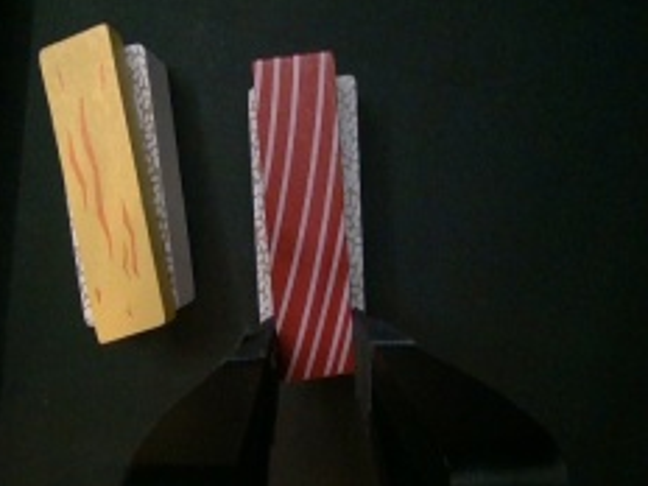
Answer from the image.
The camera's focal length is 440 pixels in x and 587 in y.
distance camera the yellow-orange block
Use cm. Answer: Around 14cm.
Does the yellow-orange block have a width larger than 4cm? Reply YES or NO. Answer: NO.
